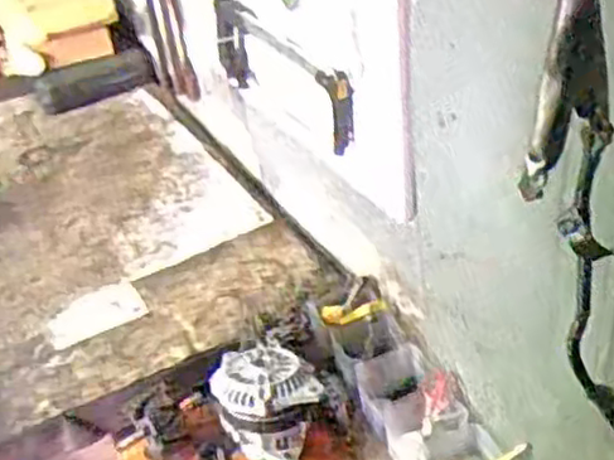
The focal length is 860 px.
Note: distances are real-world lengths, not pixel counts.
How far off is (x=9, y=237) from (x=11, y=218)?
0.147 ft

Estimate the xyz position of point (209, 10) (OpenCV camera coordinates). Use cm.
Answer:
(-15.5, -35.1, 137.4)

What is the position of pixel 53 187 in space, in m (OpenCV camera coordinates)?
(-0.518, -0.088, 1.761)

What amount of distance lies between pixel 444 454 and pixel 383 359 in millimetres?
177

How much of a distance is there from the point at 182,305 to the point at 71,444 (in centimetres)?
30.9

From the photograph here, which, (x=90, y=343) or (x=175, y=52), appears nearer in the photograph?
(x=90, y=343)

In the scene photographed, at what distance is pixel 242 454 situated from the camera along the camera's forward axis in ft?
4.182

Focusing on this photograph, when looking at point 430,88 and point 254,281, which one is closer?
point 430,88

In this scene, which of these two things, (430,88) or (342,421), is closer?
(430,88)

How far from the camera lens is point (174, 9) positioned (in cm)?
152.4

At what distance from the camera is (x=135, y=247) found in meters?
1.560

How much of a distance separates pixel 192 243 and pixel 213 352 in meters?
0.338

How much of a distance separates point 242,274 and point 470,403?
0.485m

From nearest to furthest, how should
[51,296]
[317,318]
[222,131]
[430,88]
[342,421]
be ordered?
1. [430,88]
2. [342,421]
3. [317,318]
4. [51,296]
5. [222,131]

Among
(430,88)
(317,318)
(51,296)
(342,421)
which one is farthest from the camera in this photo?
(51,296)

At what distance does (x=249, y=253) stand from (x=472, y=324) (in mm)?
489

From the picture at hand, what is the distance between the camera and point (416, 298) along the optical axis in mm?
1298

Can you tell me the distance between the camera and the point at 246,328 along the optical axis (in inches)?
52.56

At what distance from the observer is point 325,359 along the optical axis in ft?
4.431

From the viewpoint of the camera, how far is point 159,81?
2080 millimetres

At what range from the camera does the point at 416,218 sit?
1.203 metres

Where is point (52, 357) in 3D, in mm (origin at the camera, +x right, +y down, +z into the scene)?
(-409, 204, 1383)

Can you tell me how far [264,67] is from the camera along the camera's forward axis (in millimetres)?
1389
